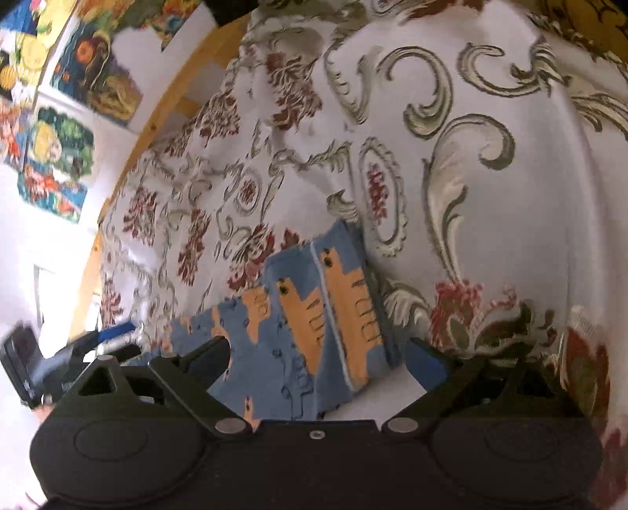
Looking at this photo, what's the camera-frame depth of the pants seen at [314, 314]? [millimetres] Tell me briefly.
I'd estimate 231 mm.
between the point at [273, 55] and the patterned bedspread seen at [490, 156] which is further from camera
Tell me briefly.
The point at [273, 55] is the farther one.
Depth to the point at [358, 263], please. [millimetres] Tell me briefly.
Close to 211 mm.
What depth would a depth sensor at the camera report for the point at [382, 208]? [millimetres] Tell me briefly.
Roughly 175 mm from the viewpoint.
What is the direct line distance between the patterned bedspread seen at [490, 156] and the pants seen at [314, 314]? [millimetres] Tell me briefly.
About 173 mm, straight-line.
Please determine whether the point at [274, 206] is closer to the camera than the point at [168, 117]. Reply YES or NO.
YES
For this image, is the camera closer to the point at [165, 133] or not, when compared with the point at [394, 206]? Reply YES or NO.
NO
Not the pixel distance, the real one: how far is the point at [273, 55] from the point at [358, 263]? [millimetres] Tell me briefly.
Just about 392 mm.
